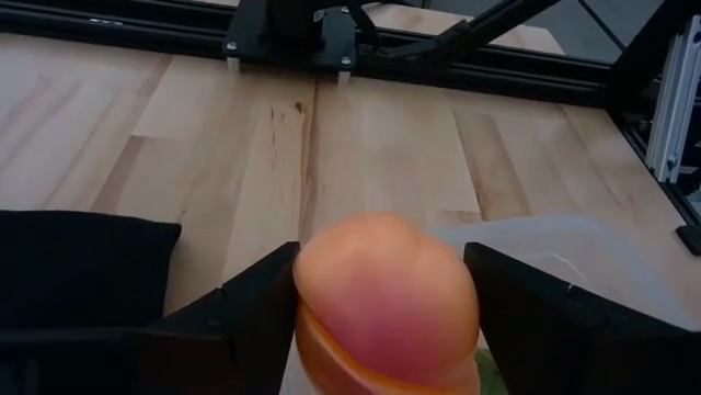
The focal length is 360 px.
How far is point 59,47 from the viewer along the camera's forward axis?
33.5cm

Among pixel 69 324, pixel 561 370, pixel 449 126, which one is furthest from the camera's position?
pixel 449 126

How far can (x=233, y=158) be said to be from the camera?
0.918 feet

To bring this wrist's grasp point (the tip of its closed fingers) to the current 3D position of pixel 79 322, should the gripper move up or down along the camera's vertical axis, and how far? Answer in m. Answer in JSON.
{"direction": "down", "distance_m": 0.041}

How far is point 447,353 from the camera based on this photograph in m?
0.082

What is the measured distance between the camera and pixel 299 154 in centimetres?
29.3

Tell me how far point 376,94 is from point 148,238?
249 millimetres

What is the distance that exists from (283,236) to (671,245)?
320 mm

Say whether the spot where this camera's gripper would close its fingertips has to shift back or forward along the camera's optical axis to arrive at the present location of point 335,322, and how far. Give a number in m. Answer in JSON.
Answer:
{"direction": "back", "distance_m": 0.025}

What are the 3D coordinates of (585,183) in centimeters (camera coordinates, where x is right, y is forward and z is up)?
(21.6, 32.6, 1.6)

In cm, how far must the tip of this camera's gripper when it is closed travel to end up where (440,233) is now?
16.4

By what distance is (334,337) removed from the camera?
0.086 m

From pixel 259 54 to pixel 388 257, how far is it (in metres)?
0.302

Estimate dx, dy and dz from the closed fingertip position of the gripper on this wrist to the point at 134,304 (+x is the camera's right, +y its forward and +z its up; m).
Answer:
(-0.123, 0.073, -0.034)

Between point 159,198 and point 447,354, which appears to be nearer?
point 447,354

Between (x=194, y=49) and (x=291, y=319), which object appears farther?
(x=194, y=49)

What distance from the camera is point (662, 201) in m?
0.327

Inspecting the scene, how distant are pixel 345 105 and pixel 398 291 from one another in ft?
0.927

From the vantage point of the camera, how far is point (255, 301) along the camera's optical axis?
2.72 inches

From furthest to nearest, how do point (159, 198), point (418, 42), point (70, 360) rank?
point (418, 42), point (159, 198), point (70, 360)

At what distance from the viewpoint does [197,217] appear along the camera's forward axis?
0.242 metres

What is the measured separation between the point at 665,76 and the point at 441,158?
0.830ft

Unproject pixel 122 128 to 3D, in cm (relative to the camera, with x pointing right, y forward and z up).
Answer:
(-18.6, 28.3, 5.8)

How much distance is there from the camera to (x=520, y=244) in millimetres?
269

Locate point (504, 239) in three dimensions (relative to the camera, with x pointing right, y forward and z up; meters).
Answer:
(0.116, 0.269, -0.029)

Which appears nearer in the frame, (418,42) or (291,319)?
(291,319)

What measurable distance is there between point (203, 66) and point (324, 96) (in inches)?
4.90
